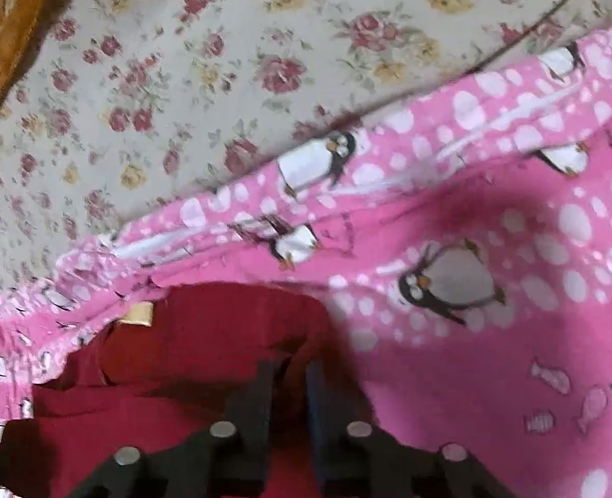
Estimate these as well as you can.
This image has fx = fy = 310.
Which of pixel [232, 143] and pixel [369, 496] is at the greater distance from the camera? pixel [232, 143]
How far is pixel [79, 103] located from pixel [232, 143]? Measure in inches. ~7.2 inches
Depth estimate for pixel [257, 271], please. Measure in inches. ~8.0 inches
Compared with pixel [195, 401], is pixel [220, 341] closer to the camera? no
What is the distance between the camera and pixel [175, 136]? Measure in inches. ~7.7 inches
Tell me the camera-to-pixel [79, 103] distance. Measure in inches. ~8.4 inches
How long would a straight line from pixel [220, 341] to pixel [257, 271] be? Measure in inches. ~2.0 inches
